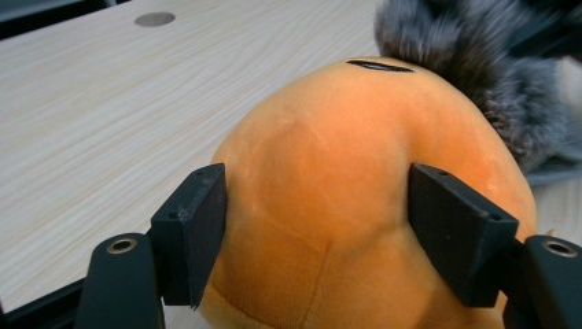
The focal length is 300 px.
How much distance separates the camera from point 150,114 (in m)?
0.244

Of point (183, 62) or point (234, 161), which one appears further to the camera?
point (183, 62)

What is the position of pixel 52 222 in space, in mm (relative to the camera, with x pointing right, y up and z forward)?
(-140, -34, 173)

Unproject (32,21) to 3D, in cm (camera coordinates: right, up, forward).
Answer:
(-145.3, 80.6, 166.3)

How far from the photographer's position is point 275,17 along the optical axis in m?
0.387

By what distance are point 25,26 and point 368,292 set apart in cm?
232.9

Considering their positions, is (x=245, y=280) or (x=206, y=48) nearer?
(x=245, y=280)

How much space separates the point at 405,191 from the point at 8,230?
21.4 cm

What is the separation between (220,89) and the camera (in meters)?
0.269

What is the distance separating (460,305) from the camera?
0.257 ft

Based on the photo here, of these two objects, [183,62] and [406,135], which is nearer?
[406,135]

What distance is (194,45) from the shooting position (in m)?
0.328

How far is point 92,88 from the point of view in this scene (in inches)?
10.61

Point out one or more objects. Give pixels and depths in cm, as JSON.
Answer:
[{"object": "round orange plush toy", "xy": [343, 170], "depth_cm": 8.7}]

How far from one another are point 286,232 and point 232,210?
2.0 centimetres

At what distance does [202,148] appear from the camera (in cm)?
21.7

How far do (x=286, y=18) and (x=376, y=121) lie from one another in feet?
1.117

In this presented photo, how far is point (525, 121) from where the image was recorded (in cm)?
13.0
